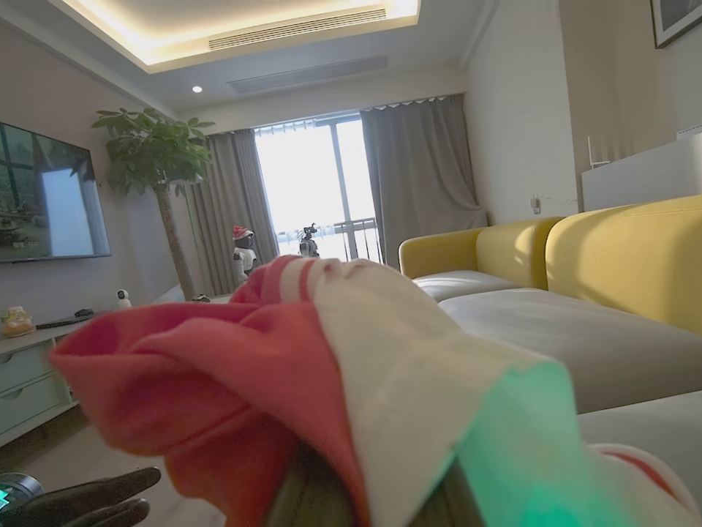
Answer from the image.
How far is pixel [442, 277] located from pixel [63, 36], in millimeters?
3093
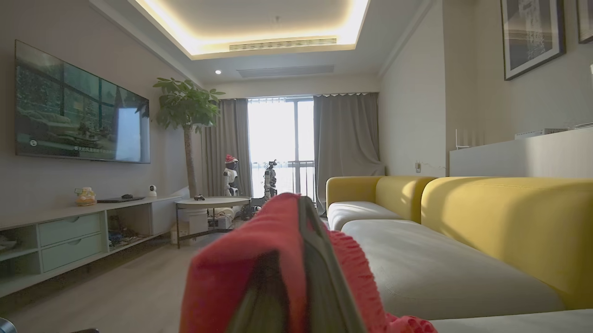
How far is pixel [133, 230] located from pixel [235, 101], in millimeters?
2687
